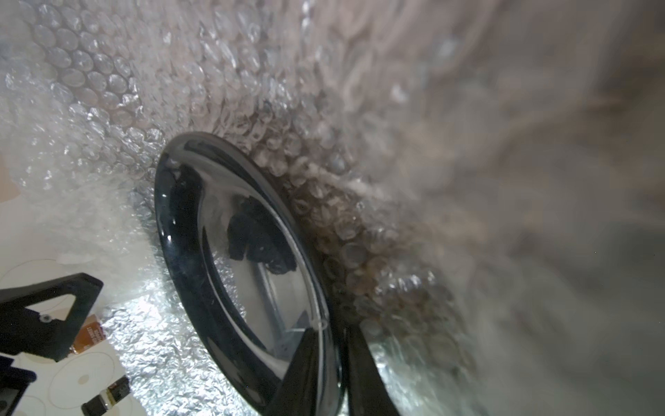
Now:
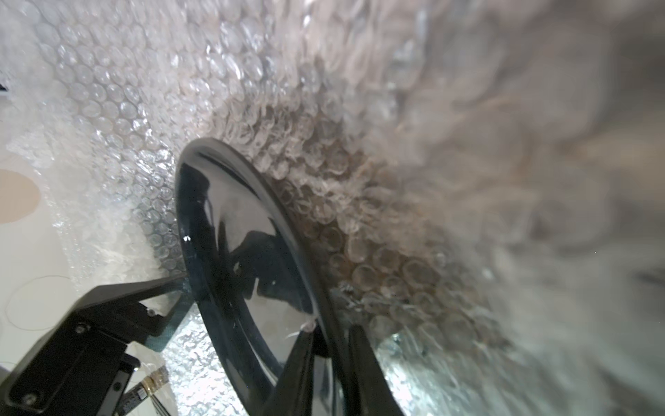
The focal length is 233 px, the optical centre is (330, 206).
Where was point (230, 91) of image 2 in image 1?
[226, 78]
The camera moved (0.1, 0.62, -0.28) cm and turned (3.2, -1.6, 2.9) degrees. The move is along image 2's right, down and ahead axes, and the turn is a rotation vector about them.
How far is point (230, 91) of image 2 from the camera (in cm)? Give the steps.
In image 1: (226, 78)
Lens distortion: small, but non-square pixels can throw off triangulation
Depth: about 10.5 cm
